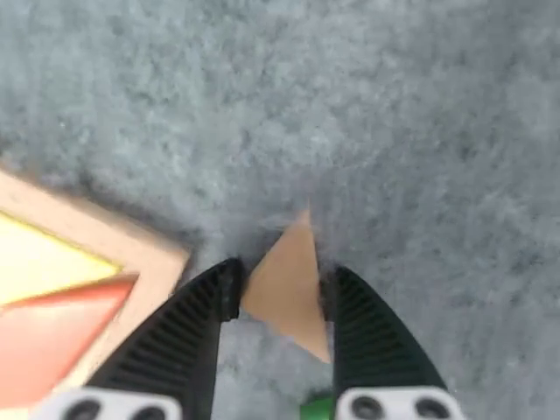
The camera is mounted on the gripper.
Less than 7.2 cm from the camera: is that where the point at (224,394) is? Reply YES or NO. NO
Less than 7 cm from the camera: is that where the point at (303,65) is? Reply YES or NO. NO
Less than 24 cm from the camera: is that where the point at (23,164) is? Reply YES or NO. YES
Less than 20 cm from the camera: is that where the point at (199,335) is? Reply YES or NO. YES
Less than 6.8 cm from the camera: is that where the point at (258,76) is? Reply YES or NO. NO
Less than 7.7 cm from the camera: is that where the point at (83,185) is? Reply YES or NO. NO
